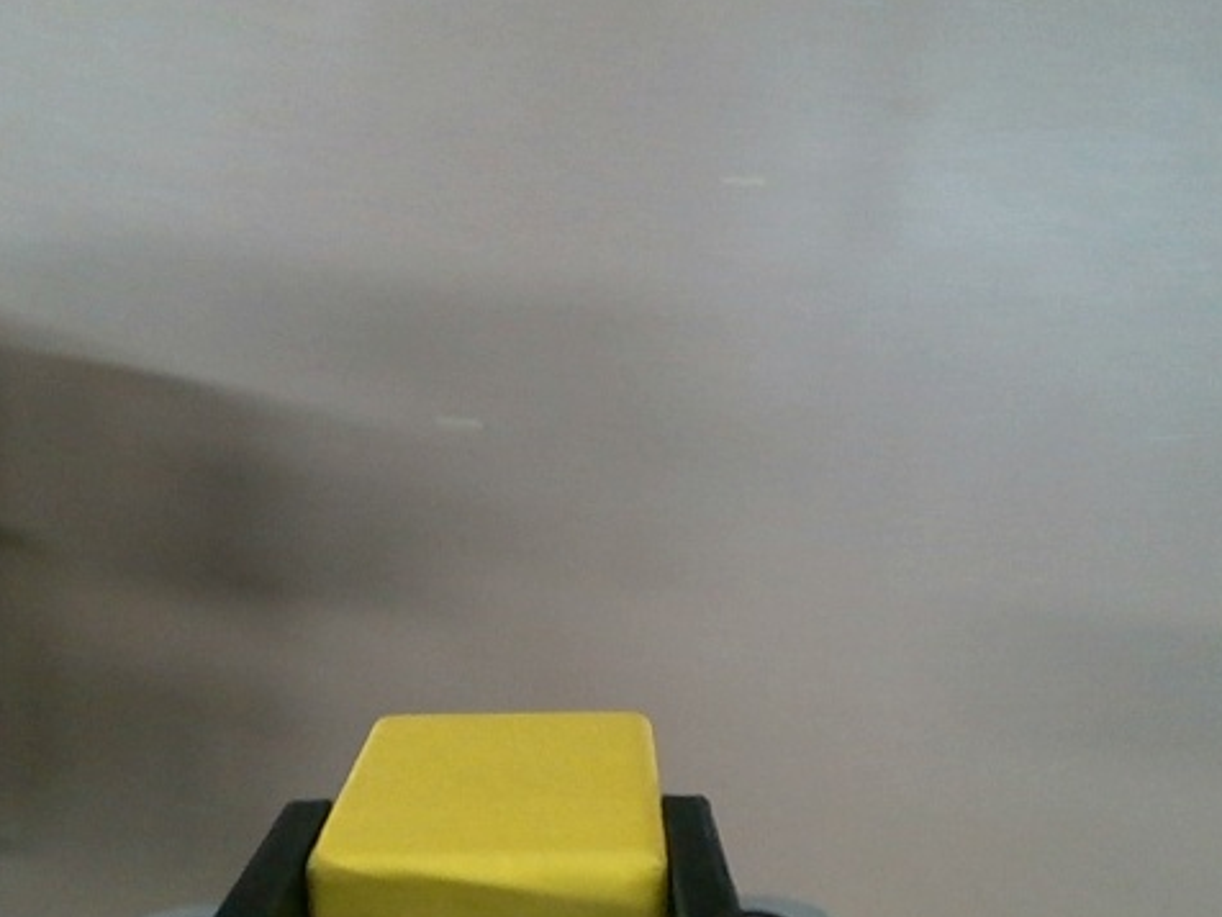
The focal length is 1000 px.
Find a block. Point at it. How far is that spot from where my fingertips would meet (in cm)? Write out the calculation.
Where the fingertips would meet: pixel (495, 843), depth ~ 16.4 cm
Block: pixel (486, 890), depth ~ 13.0 cm
Forward = object depth - fingertip depth = 13.0 - 16.4 = -3.4 cm
Right of the fingertips ~ 0.1 cm
Down from the fingertips ~ -0.6 cm
Straight-line distance = sqrt(forward**2 + right**2 + down**2) = sqrt((-3.4)**2 + 0.1**2 + (-0.6)**2) = 3.5 cm
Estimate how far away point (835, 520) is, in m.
0.41
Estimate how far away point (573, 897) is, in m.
0.13
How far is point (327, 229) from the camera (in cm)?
41.9
